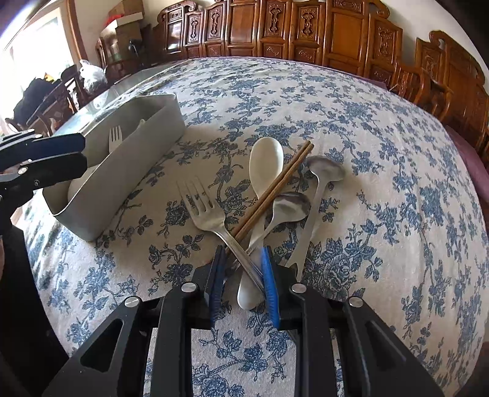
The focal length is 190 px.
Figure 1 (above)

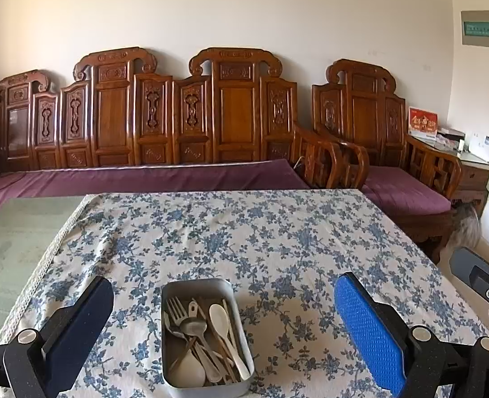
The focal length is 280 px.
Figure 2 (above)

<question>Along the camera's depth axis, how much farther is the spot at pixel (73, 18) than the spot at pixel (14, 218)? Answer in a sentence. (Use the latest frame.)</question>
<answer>Depth-wise, the spot at pixel (73, 18) exceeds the spot at pixel (14, 218) by 0.495 meters.</answer>
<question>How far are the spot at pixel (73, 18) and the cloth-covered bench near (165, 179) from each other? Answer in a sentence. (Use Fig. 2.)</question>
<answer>The spot at pixel (73, 18) and the cloth-covered bench near (165, 179) sit about 1.190 meters from each other.</answer>
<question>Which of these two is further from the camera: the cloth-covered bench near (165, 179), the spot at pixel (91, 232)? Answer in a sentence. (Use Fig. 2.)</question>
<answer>Depth comparison of the cloth-covered bench near (165, 179) and the spot at pixel (91, 232): the farther is the cloth-covered bench near (165, 179).</answer>
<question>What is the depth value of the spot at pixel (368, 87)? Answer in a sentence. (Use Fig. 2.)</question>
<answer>As far as I can tell, the spot at pixel (368, 87) is 1.533 meters from the camera.</answer>
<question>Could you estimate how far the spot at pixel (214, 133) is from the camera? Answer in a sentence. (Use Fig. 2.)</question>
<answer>The spot at pixel (214, 133) is at a depth of 1.493 meters.</answer>
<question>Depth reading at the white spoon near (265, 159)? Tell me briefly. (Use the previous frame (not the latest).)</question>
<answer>The depth of the white spoon near (265, 159) is 0.175 meters.</answer>
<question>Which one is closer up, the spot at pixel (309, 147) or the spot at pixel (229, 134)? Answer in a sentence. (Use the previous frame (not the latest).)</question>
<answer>Of the spot at pixel (229, 134) and the spot at pixel (309, 147), the one nearer the lens is the spot at pixel (309, 147).</answer>
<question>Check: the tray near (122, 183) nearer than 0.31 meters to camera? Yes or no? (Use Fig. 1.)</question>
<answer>Yes.</answer>
